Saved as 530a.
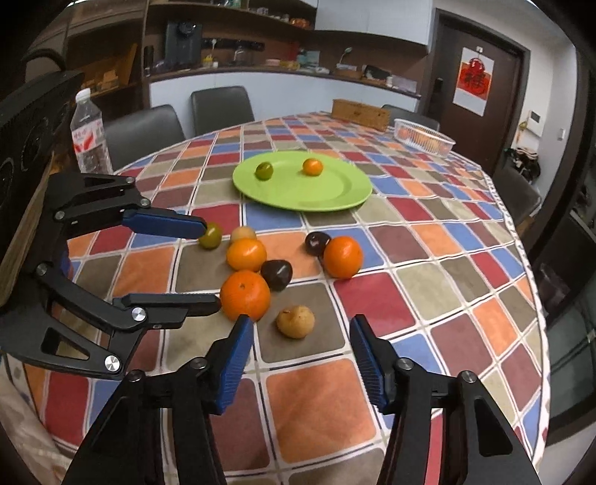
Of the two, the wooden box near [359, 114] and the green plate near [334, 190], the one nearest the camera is the green plate.
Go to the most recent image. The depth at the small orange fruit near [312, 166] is 36.4 centimeters.
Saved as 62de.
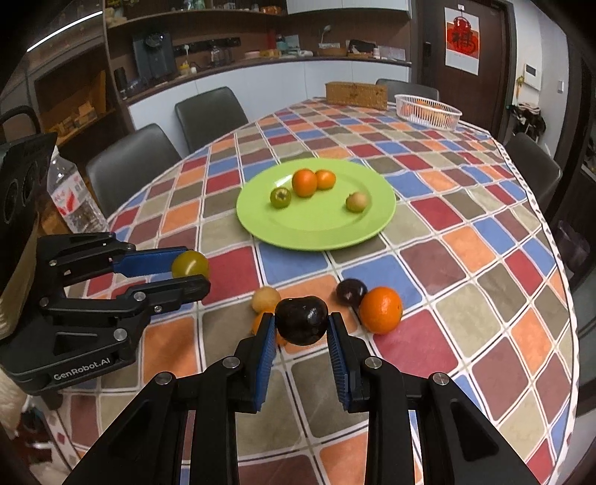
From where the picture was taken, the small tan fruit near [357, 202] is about 28.2 centimeters away.
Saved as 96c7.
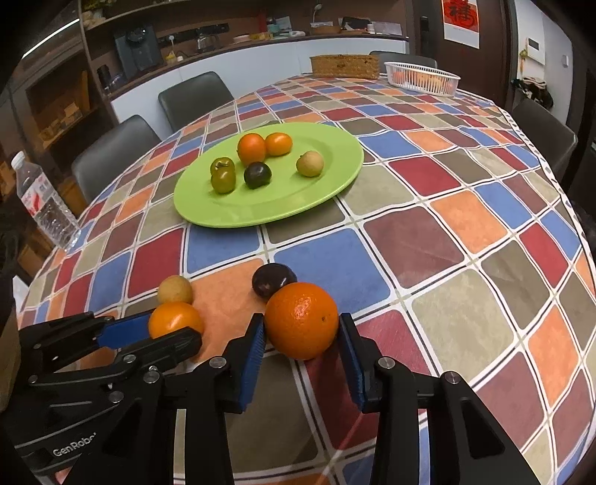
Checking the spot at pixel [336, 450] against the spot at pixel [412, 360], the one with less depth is the spot at pixel [336, 450].
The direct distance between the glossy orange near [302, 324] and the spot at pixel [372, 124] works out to 34.6 centimeters.
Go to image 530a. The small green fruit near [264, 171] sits 33.7 centimeters from the camera.
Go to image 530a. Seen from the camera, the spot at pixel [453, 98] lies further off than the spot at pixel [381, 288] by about 123.3 centimeters.
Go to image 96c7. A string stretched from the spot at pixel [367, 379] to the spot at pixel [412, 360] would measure 6.3 centimeters.
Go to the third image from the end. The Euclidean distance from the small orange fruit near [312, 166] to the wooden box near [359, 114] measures 70.6 centimeters.
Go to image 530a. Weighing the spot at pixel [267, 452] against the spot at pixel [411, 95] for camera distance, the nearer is the spot at pixel [267, 452].
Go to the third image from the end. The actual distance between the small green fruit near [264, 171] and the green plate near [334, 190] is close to 11.4 centimeters.
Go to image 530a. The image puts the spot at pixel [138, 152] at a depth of 67.7 centimeters.
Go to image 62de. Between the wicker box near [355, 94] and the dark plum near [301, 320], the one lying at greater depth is the wicker box.
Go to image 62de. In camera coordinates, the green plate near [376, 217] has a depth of 26.8 centimeters.
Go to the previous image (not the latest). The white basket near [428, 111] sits 57.2 centimeters from the camera.
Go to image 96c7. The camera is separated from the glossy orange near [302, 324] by 10.3 centimeters.
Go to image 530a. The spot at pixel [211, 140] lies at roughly 53.9 centimeters from the camera.
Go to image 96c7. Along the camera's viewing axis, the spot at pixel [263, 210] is 18.6 centimeters out.
